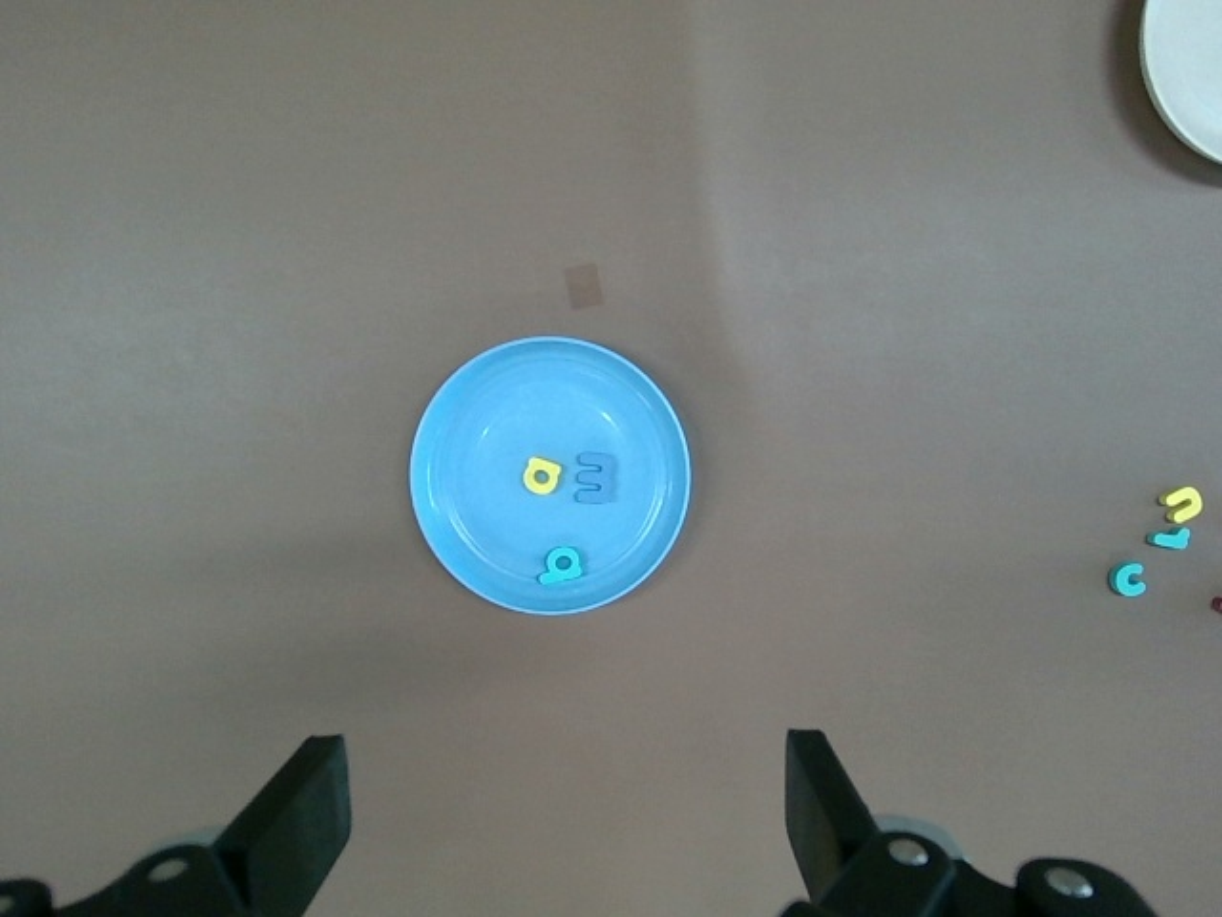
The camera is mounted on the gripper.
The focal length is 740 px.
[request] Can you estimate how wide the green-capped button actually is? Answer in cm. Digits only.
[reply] Can't see any green-capped button
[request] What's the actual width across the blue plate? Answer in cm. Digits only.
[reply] 20.0
